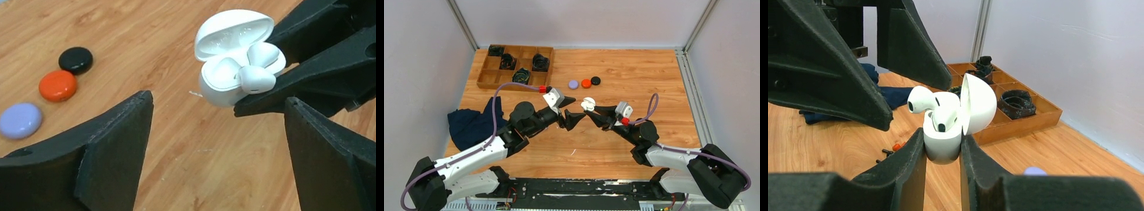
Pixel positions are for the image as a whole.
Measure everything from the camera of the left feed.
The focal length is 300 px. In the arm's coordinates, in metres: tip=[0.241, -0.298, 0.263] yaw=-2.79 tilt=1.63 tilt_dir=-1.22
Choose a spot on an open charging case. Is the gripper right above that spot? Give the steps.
Open charging case: pixel (221, 83)
Going straight down, the gripper lands at: (216, 101)
Offset right in the image ~ 0.002 m
Offset up in the image ~ 0.006 m
Image right, in the arm's axes = (cos(yaw), sin(yaw)) = (cos(-2.79), sin(-2.79)) = (-0.939, -0.344)
Image up, in the arm's axes = (-sin(yaw), cos(yaw)) = (0.344, -0.939)
Move = offset right * image right + offset up * image up = 0.002 * (-0.939, -0.344) + 0.006 * (0.344, -0.939) = (0.000, -0.006) m
Goal = tip + move = (0.241, -0.298) + (0.000, -0.006) = (0.241, -0.304) m
Length of the move = sqrt(0.000**2 + (-0.006)**2) = 0.006 m
Lined up (within 0.02 m)? 0.006 < 0.02, so yes
